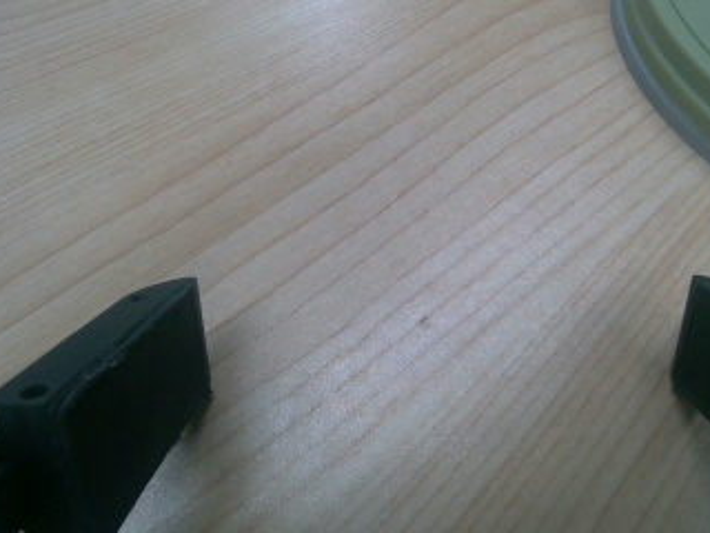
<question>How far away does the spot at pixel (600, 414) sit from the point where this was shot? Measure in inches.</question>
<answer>I'd say 3.5 inches.</answer>
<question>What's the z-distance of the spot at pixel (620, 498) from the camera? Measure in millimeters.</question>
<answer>Maybe 83 millimeters.</answer>
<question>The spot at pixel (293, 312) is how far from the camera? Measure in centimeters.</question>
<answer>Its depth is about 10.2 centimeters.</answer>
